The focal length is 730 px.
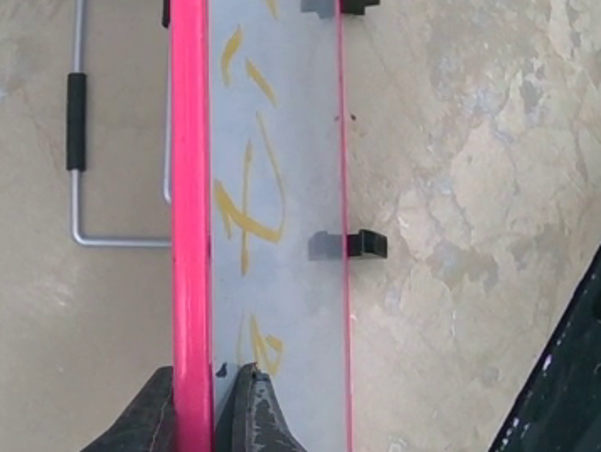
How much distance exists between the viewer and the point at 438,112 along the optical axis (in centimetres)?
46.1

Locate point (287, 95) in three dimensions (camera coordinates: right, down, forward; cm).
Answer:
(-0.4, -3.5, 20.0)

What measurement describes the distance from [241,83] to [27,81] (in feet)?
0.913

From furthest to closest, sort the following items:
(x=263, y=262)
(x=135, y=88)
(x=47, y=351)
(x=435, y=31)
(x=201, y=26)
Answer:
1. (x=435, y=31)
2. (x=135, y=88)
3. (x=47, y=351)
4. (x=263, y=262)
5. (x=201, y=26)

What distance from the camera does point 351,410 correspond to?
0.407 m

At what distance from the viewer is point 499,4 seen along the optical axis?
1.597 ft

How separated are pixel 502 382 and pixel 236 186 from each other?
0.357 m

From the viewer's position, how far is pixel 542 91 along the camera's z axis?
0.489 meters

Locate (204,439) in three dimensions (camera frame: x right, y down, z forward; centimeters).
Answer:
(-1.5, 3.3, 11.0)

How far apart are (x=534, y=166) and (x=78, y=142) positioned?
0.285 metres

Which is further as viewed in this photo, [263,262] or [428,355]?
[428,355]

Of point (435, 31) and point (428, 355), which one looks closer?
point (428, 355)

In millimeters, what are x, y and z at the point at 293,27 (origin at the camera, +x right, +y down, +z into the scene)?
(-3, -58, 217)

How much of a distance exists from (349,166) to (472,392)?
0.512ft

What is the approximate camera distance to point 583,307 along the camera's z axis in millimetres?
473

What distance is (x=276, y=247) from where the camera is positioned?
0.182 m

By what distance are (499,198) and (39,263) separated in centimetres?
28.1

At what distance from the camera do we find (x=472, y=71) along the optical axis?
473 millimetres

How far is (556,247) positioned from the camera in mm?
476

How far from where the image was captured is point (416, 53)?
0.462m

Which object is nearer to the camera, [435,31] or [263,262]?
[263,262]

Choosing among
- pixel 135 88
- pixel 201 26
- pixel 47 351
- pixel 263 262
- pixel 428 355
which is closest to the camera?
pixel 201 26

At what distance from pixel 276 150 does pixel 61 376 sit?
0.239m
